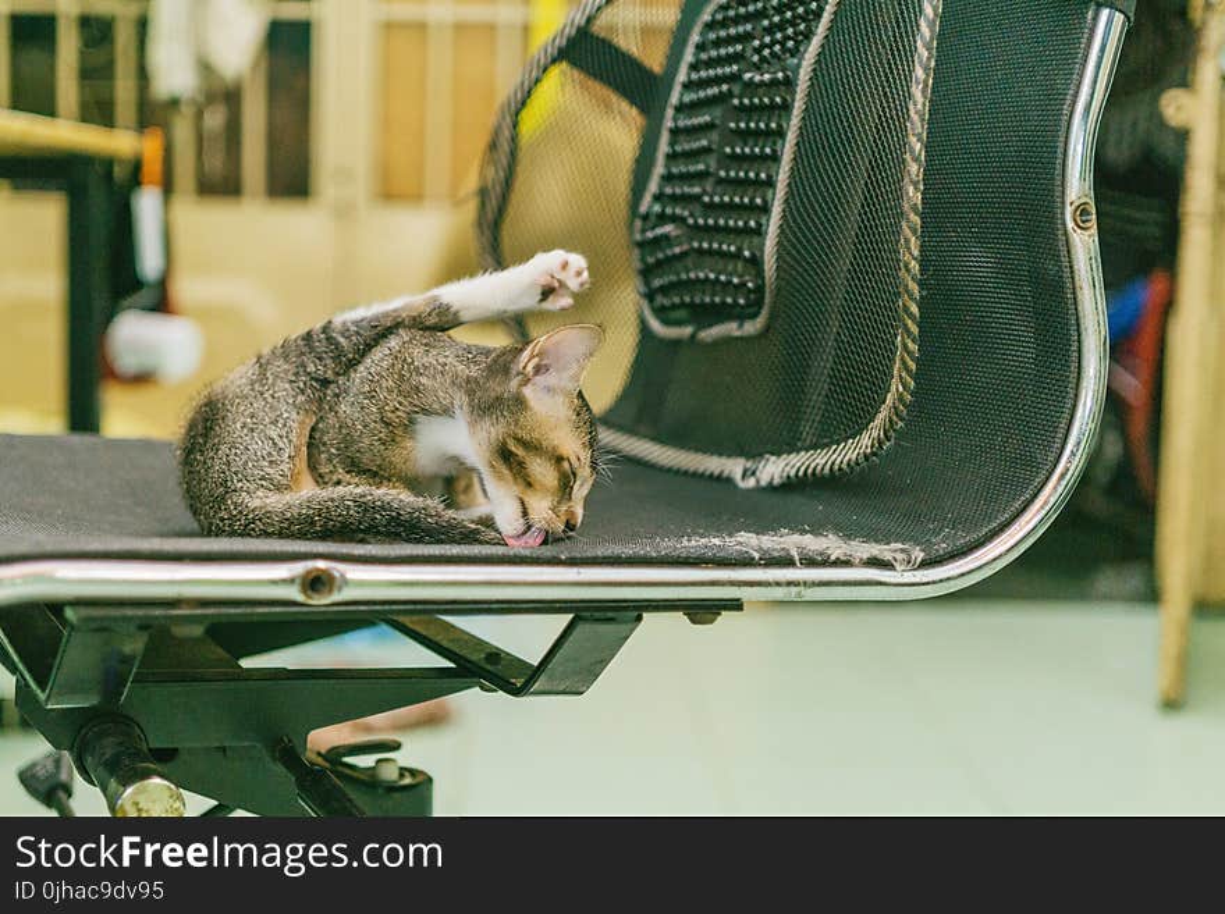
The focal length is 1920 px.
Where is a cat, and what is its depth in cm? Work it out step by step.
Position in the image: (404, 422)
Edges: (183, 476), (579, 380)
Apparent size = sqrt((579 - 183)^2 + (476 - 380)^2) = 407 px
Real size ≈ 19.0 cm
Distance = focal length * real size / apparent size = 1920 * 19.0 / 407 = 89.6 cm
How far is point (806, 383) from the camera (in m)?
0.93
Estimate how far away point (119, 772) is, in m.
0.74
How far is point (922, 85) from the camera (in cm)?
82.0
